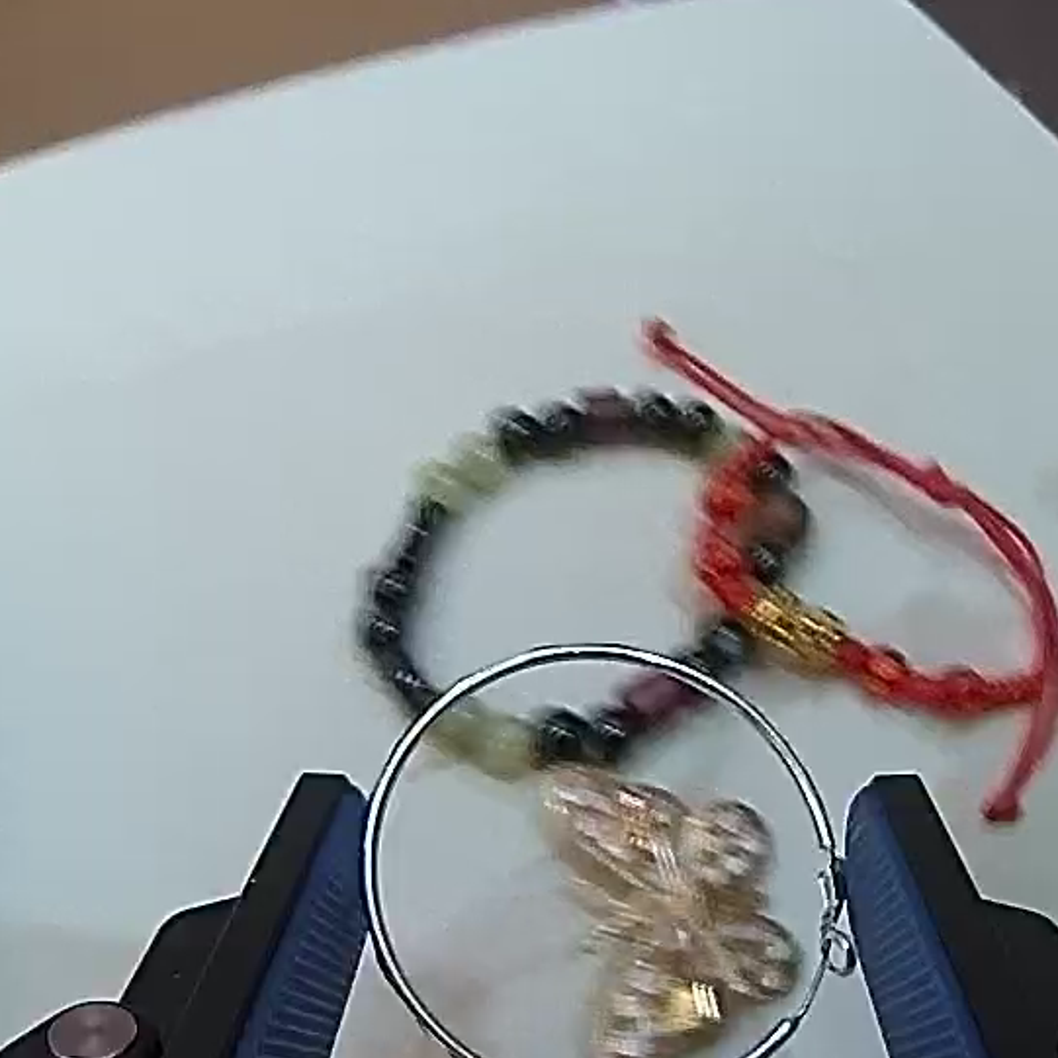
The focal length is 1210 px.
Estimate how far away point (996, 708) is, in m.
0.173
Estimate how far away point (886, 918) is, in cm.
9.9
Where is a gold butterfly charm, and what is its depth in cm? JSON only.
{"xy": [663, 875], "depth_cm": 15.4}
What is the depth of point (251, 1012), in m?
0.075
